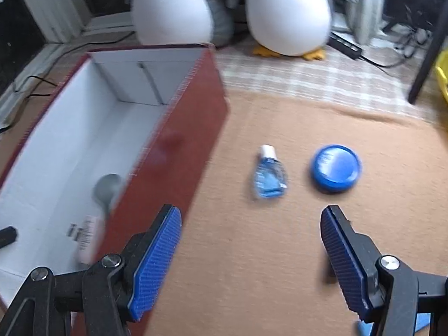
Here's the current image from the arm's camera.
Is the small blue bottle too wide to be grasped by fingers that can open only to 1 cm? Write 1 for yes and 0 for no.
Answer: 1
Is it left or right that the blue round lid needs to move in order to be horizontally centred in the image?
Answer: left
